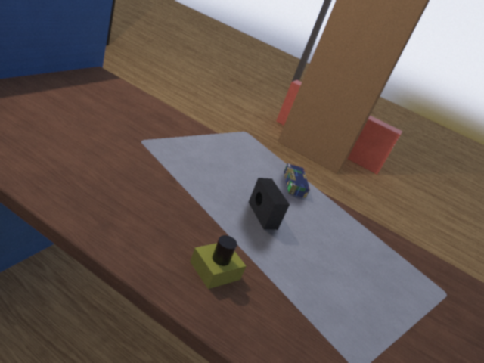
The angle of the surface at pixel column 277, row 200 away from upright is 89°.
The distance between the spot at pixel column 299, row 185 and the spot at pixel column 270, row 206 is 18 cm.
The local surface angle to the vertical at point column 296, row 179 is 90°.
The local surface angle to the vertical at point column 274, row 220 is 0°.
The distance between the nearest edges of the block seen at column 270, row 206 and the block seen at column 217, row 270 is 13 cm.
